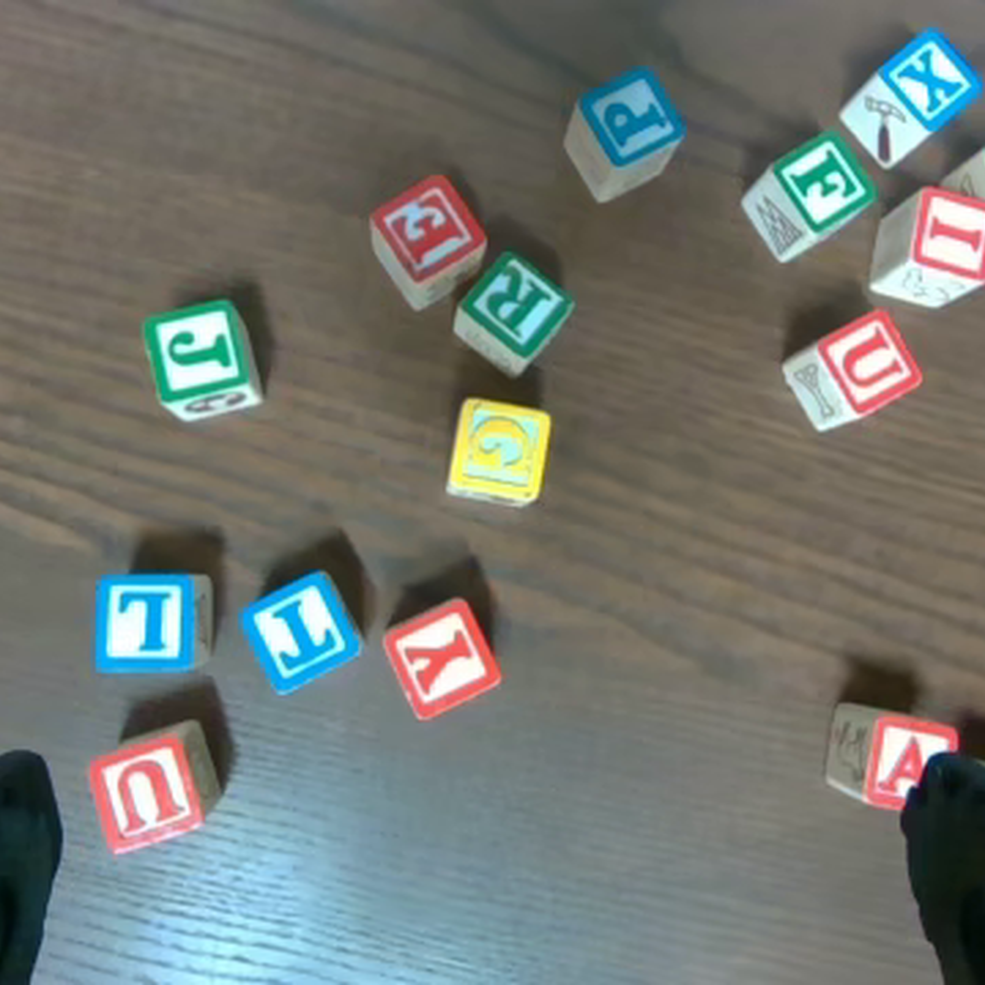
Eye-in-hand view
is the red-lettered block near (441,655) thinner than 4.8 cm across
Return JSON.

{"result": true}

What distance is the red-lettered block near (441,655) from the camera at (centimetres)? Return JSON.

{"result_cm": 28.6}

